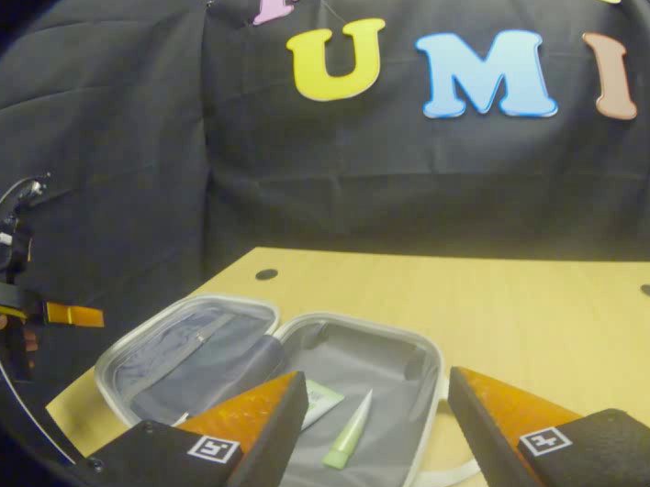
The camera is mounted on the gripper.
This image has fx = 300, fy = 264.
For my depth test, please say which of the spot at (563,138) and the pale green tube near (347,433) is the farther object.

the spot at (563,138)

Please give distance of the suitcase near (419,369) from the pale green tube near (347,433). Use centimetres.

12.4 centimeters

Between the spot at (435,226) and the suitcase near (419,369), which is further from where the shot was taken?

the spot at (435,226)

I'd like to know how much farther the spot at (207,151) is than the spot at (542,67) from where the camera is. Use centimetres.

57.8 centimeters

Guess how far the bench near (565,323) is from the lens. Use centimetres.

33.4 centimeters

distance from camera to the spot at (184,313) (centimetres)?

46.2 centimeters

